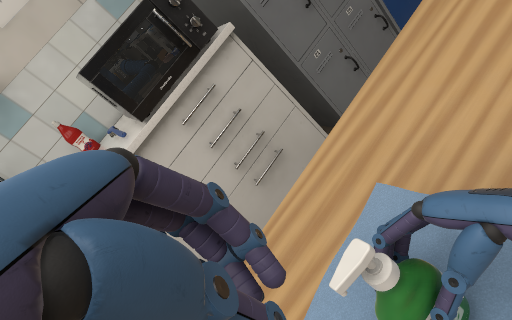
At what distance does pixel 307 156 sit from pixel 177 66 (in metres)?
0.735

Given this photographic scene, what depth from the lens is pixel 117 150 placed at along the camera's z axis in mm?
131

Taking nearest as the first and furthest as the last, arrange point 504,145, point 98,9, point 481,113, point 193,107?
1. point 504,145
2. point 481,113
3. point 193,107
4. point 98,9

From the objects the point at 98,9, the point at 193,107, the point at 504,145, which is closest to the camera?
the point at 504,145

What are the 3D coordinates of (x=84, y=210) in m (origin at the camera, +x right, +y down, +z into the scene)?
(-0.045, 0.013, 0.092)

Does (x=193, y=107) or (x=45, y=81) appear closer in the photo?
(x=193, y=107)

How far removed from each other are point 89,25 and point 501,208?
1839mm

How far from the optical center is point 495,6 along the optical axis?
619 mm

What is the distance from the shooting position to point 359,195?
0.570 metres

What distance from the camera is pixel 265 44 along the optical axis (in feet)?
5.676

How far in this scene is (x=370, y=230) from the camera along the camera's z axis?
51.1cm

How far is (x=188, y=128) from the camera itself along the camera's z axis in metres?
1.380

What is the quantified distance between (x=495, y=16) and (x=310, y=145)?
1094 millimetres

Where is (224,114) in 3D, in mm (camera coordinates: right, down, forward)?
(-129, -187, 1442)

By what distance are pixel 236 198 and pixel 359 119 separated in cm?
92.0

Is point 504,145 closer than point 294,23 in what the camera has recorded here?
Yes

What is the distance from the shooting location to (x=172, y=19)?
1253 millimetres

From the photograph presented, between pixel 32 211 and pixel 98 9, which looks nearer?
pixel 32 211

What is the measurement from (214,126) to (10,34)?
3.280 ft

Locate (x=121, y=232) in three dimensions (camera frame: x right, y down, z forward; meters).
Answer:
(-0.034, 0.018, 0.088)

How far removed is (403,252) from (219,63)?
1.165m

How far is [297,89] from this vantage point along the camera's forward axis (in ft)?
6.373

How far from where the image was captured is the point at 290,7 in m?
1.653
